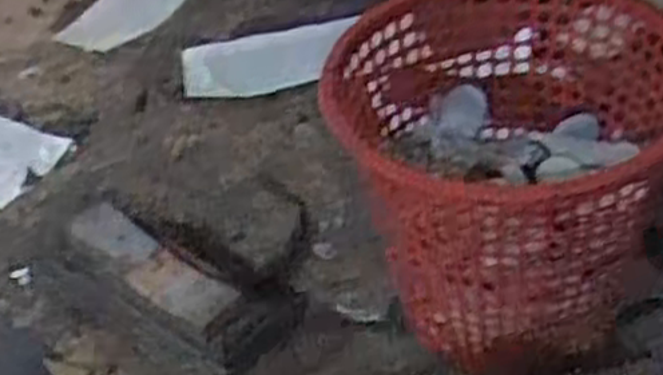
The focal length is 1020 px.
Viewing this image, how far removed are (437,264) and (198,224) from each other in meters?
0.324

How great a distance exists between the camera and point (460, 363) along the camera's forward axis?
0.812 meters

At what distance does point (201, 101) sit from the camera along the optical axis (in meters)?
1.164

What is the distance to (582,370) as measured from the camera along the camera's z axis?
813 millimetres

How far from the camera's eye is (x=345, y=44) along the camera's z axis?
2.618ft

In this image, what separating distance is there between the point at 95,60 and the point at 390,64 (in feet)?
1.811

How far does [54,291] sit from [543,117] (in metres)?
0.453

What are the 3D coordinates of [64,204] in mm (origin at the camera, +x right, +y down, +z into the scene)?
(-278, 18, 1052)

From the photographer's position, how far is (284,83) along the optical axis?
1176 mm

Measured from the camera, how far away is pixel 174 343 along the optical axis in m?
0.841

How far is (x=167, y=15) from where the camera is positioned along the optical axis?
132.4cm

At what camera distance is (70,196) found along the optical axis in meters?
1.057

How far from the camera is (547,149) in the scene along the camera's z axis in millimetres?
761

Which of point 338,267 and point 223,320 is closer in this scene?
point 223,320

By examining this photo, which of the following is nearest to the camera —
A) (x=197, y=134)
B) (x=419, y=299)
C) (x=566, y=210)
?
(x=566, y=210)

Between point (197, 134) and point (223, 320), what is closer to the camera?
point (223, 320)

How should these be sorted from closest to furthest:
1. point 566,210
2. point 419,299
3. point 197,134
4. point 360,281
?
point 566,210
point 419,299
point 360,281
point 197,134

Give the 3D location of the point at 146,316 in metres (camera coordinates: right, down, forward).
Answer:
(-0.153, 0.107, 0.841)

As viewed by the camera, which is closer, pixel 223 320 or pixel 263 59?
pixel 223 320

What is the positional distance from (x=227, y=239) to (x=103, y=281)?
0.434 feet

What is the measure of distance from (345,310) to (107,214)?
0.778 ft

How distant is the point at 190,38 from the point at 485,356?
648 mm

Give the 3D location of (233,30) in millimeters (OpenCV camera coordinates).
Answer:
(-127, -203, 1311)
